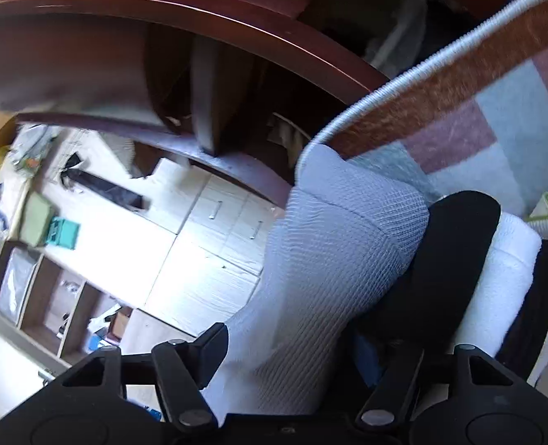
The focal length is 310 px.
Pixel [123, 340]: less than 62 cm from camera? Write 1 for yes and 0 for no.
0
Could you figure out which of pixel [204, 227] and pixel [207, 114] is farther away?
pixel [204, 227]
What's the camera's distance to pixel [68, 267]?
130 cm
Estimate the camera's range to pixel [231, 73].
35 cm
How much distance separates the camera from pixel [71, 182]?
130 cm
